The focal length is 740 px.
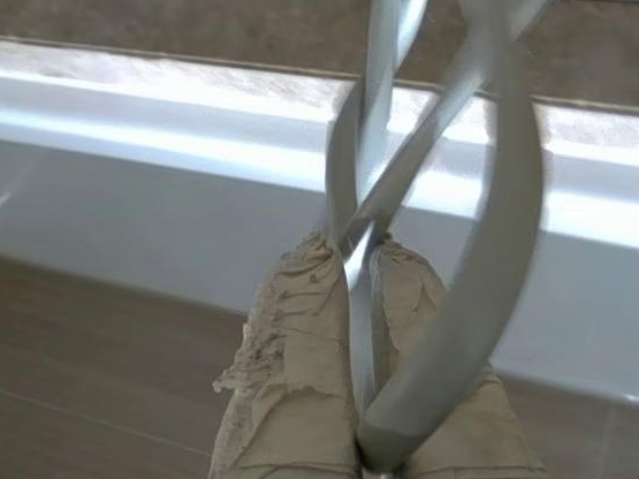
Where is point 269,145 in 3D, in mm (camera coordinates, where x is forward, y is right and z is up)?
(470, -31, 56)

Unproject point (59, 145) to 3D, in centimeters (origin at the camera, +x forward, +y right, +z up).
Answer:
(54.7, -19.0, 6.7)

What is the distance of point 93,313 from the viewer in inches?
56.24

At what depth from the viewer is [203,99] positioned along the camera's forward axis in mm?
455

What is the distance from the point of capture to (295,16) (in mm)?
426

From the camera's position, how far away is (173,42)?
17.36 inches

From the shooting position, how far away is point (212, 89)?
0.445 meters

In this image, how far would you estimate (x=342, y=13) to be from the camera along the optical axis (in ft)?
1.376

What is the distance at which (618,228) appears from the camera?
0.432m

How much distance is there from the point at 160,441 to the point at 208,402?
0.116 meters

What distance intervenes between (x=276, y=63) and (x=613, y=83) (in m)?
0.173

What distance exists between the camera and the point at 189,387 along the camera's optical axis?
1342 mm

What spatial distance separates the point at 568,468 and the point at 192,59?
3.214 feet

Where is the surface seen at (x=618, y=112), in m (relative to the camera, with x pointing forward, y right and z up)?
(0.365, 0.142, 0.059)

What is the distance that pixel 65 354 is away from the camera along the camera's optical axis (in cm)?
141.8

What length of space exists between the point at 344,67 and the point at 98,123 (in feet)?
0.636
